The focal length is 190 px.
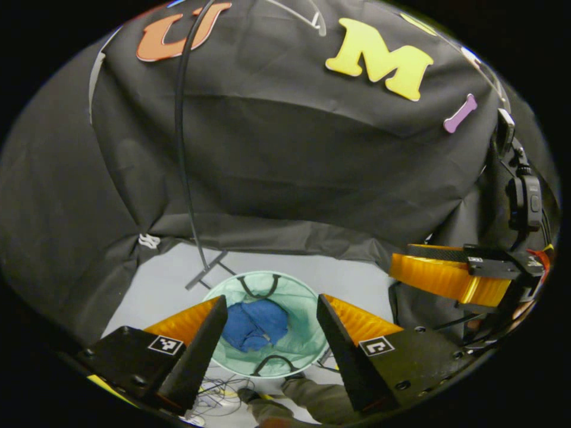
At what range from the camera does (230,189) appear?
677mm

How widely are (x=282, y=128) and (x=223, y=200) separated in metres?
0.394

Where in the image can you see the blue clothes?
(254, 324)

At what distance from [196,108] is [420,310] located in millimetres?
1404

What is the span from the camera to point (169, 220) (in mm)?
849

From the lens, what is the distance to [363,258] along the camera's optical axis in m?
1.021

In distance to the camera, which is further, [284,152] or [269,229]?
[269,229]

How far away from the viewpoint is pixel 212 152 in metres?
0.544

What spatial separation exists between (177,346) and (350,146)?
62.7cm

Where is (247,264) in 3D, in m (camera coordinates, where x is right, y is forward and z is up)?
(-0.201, 0.969, -0.305)

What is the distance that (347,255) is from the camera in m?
1.007

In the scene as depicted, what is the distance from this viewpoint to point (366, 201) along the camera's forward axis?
0.746 meters

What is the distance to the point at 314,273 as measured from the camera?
0.966 meters

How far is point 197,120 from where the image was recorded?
0.451m

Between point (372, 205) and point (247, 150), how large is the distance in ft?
1.890

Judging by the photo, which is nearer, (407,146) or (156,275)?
(407,146)

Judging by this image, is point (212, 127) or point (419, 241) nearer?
point (212, 127)

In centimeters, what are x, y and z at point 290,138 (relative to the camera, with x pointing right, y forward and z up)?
(1.7, 51.7, 25.2)

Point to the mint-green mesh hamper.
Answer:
[307,309]
